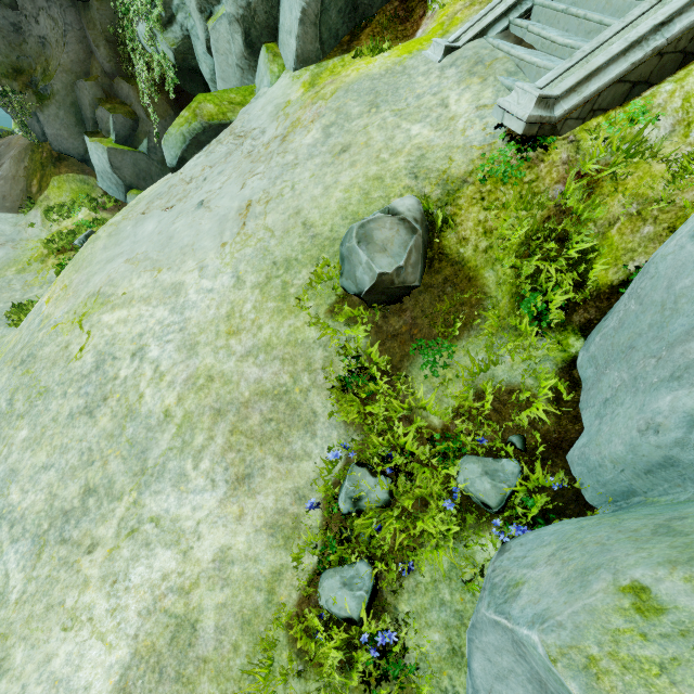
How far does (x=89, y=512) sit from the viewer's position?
480 cm

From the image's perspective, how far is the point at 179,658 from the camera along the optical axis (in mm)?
3691

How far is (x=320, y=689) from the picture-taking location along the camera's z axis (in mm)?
3299

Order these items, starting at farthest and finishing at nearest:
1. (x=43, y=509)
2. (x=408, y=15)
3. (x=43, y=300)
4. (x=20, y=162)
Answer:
(x=20, y=162) → (x=43, y=300) → (x=408, y=15) → (x=43, y=509)

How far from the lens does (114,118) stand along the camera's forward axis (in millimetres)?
13953

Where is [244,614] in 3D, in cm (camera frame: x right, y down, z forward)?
(-114, 298, 387)

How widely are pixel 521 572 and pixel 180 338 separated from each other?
5.14 metres

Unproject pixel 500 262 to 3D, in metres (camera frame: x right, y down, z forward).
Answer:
(2.00, -1.09, 4.52)

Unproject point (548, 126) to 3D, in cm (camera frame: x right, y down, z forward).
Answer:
(249, -274, 430)

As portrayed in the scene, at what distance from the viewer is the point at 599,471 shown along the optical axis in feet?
10.6

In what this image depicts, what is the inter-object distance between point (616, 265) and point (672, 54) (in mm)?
2505

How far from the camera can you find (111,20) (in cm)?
1344

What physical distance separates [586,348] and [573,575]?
8.64ft

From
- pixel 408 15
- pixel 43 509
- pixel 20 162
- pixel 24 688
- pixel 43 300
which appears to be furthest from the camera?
pixel 20 162

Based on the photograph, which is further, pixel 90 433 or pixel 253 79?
pixel 253 79

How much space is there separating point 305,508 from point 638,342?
12.7ft

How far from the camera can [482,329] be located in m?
4.54

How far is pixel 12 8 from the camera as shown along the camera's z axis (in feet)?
45.5

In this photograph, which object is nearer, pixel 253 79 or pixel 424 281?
pixel 424 281

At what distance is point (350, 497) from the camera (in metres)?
4.11

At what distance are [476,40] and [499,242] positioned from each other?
3.84 meters

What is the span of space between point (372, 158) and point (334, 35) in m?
4.02

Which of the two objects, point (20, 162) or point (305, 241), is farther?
point (20, 162)
